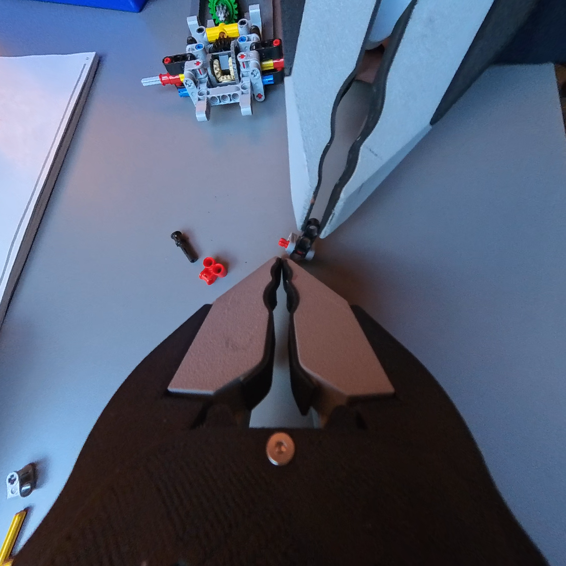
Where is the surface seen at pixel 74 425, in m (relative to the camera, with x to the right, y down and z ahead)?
(-0.128, 0.087, 0.145)

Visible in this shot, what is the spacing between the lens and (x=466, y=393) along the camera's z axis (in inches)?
4.99

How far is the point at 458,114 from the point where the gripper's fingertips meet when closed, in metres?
0.16

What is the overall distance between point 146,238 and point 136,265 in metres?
0.02

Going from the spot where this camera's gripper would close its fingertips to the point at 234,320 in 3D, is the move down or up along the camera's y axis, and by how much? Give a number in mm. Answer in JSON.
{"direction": "down", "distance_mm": 29}

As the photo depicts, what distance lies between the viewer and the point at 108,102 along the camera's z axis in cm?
20.5

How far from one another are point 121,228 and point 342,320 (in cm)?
17.3

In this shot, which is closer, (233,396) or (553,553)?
(233,396)

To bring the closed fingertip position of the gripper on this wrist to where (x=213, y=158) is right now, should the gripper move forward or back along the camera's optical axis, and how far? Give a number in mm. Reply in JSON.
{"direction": "forward", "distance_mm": 28}

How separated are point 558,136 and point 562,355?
0.457ft

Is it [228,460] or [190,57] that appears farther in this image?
[190,57]

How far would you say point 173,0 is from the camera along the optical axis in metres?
0.23

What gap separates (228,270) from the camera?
158 mm

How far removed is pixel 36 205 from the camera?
0.595 ft

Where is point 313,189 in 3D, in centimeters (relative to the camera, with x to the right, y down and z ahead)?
(1.4, -4.4, 11.2)

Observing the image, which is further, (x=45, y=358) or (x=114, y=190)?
(x=114, y=190)

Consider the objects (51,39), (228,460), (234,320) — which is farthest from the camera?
(51,39)

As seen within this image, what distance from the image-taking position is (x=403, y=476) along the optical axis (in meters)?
0.05

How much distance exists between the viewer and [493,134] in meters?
0.16

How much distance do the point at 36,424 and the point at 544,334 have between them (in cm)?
30.2

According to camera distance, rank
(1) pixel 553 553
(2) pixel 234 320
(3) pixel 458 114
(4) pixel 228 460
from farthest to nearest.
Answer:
1. (3) pixel 458 114
2. (1) pixel 553 553
3. (2) pixel 234 320
4. (4) pixel 228 460

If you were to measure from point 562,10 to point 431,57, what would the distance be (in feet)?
0.50

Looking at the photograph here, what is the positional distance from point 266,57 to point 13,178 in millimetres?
220

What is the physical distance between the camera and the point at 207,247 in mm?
164

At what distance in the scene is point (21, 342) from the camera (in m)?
0.16

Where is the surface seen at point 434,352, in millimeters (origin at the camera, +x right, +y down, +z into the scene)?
(85, 39, 133)

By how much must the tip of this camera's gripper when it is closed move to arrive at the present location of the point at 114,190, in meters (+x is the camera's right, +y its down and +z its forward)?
(-0.130, -0.057, 0.031)
